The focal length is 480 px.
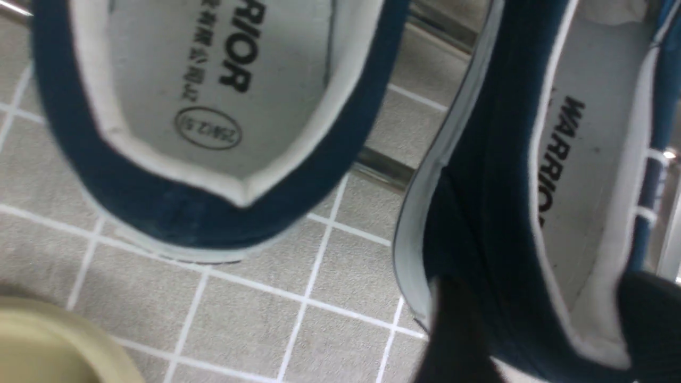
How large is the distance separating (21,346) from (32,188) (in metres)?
0.063

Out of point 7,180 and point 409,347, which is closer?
point 7,180

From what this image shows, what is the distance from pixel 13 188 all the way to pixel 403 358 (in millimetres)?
190

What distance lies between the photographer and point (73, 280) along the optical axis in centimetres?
20.3

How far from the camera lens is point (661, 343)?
88 mm

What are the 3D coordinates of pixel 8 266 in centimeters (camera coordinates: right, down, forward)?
(-13.9, 2.7, 19.6)

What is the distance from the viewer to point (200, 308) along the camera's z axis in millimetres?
216

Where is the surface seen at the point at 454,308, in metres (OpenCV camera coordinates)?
(0.021, 0.022, 0.097)

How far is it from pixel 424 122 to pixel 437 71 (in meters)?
0.028

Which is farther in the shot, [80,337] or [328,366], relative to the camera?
[328,366]

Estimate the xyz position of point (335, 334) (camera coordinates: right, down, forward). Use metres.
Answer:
(-0.007, 0.065, 0.232)

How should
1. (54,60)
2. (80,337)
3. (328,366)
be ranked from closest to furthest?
(54,60) < (80,337) < (328,366)

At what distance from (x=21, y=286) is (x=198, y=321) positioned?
2.82 inches

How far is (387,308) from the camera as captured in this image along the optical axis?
240mm

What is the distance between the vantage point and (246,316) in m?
0.221

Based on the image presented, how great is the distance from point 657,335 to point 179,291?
0.599 ft

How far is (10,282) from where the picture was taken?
0.196 meters

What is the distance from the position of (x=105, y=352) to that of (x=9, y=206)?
7.2cm

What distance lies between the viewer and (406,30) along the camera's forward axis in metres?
0.250

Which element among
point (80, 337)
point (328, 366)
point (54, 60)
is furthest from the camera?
point (328, 366)

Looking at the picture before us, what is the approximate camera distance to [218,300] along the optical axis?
218mm

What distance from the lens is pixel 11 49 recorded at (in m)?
0.202

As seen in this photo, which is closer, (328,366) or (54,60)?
(54,60)
